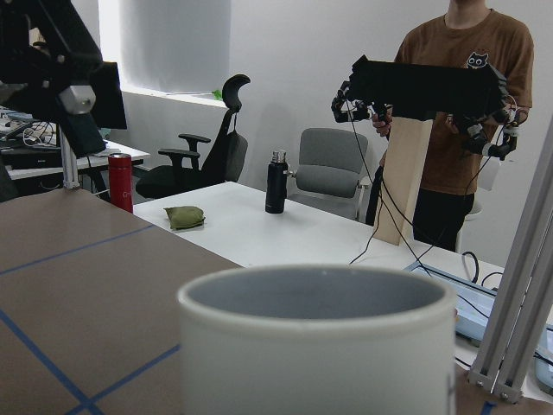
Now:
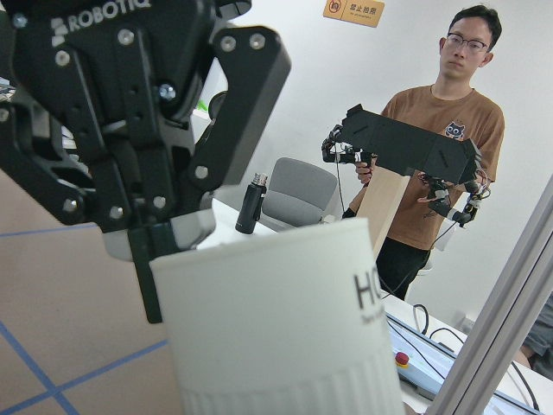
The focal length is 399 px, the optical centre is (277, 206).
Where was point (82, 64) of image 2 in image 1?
out of view
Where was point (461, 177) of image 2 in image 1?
[487, 108]
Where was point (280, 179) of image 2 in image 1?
[309, 151]
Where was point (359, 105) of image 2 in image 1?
[363, 57]
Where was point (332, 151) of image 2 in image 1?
[343, 110]
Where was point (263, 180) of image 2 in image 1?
[282, 156]
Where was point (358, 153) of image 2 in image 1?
[370, 107]
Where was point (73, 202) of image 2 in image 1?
out of view
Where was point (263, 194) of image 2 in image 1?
[285, 171]
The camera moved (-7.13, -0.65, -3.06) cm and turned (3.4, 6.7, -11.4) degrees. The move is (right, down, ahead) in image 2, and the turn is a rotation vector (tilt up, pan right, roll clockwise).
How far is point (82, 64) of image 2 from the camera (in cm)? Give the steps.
Same point in image 1: out of view, so can't triangulate
Depth ≈ 14.2 cm
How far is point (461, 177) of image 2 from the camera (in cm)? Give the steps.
Same point in image 1: (487, 108)
Lens distortion: small
With the camera's turn undone = (487, 108) rotated by (-3.4, -6.7, 11.4) degrees = (441, 173)
Shift in x = 441 − 461 = -20 px
Pixels from centre = 441 − 277 = 164 px
Depth = (focal length × move right − pixels from centre × move ahead) ÷ shift = (399 × (-7.13) − 164 × (-3.06)) ÷ (-20) = (-2844.87 − (-501.84)) ÷ (-20) = -2343.03 ÷ (-20) = 117.2 cm
